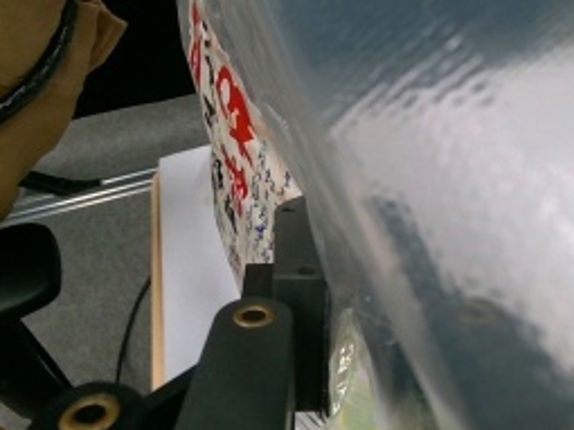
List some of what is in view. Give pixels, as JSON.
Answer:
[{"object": "crinkled film", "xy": [491, 212]}]

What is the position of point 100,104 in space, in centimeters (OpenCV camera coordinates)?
(-57.0, -33.7, 148.7)

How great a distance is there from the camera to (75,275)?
4.108 feet

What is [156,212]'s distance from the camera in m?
0.426

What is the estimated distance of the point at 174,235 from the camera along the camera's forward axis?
393mm

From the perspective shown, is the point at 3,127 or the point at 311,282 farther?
the point at 3,127

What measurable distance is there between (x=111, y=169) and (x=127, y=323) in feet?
1.688

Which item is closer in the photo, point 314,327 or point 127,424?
point 127,424

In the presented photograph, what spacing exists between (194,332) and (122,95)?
1.282 m

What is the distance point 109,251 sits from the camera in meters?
1.279

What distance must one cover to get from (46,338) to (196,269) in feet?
3.178

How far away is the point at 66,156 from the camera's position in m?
1.534

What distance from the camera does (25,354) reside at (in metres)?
0.480

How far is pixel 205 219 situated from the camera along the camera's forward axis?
396mm

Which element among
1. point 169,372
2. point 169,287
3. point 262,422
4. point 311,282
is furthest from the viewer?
point 169,287

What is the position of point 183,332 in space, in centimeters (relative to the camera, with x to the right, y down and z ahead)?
(-7.2, 8.1, 34.2)

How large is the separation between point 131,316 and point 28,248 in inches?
31.78

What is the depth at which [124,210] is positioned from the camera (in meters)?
1.352
